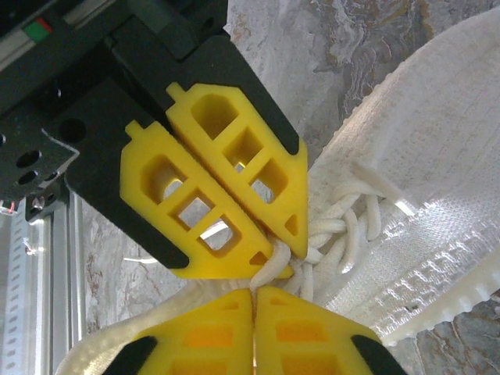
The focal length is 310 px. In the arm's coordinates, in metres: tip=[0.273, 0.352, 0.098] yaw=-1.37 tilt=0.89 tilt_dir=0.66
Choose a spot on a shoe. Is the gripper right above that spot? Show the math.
Shoe: pixel (403, 255)
Where the gripper would land: (329, 297)
Error right in the image ≈ 0.040 m
Error up in the image ≈ 0.015 m
Image right, in the arm's axes = (cos(yaw), sin(yaw)) = (cos(-1.37), sin(-1.37)) = (0.199, -0.980)
Image up, in the arm's axes = (-sin(yaw), cos(yaw)) = (0.980, 0.199)
Move = error right * image right + error up * image up = 0.040 * (0.199, -0.980) + 0.015 * (0.980, 0.199) = (0.023, -0.036) m
Target = tip + move = (0.273, 0.352) + (0.023, -0.036) = (0.296, 0.316) m
Distance to move = sqrt(0.023^2 + (-0.036)^2) = 0.043 m
Lined up (within 0.02 m)? 0.043 >= 0.02, so no
